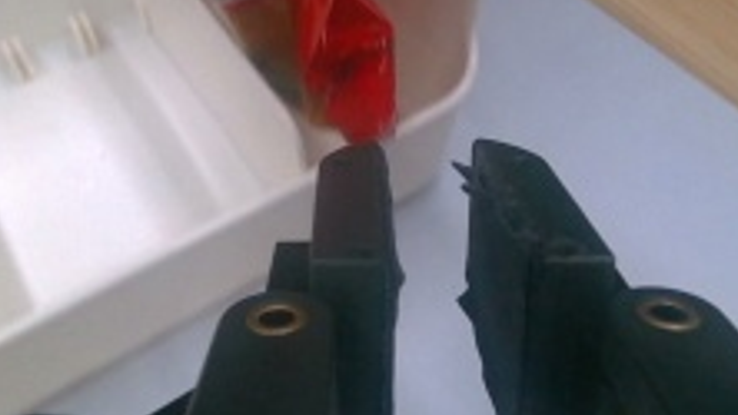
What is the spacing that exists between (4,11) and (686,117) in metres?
0.250

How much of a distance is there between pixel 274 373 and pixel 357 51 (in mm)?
130

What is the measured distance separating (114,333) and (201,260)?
3.1 centimetres

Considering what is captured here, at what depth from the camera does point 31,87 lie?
267 mm

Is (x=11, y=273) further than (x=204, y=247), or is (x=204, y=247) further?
(x=11, y=273)

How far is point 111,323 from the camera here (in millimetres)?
187

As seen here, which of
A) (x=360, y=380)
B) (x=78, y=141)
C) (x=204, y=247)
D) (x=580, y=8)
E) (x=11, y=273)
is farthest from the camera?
(x=580, y=8)

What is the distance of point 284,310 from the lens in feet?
0.239

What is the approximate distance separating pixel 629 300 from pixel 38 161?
227 mm

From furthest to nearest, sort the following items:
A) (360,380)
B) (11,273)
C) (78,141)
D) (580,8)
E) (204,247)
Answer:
(580,8)
(78,141)
(11,273)
(204,247)
(360,380)

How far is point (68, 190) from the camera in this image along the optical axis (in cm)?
24.3

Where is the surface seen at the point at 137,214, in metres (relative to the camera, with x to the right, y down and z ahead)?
(-0.077, 0.002, 0.240)

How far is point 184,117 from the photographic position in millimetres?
262

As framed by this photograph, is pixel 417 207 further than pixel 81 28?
No

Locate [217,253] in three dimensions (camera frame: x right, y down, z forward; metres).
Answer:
(-0.040, 0.012, 0.192)

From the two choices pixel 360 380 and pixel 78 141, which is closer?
pixel 360 380

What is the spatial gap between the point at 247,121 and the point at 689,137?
0.158 meters

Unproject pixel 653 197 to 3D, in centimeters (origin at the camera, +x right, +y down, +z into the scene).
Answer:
(9.6, -0.4, 24.4)

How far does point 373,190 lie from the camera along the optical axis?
91 mm

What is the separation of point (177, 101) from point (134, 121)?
0.056 ft

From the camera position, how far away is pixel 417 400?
0.670 ft

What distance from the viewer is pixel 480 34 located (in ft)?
0.945

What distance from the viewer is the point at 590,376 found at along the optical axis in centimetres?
7.8
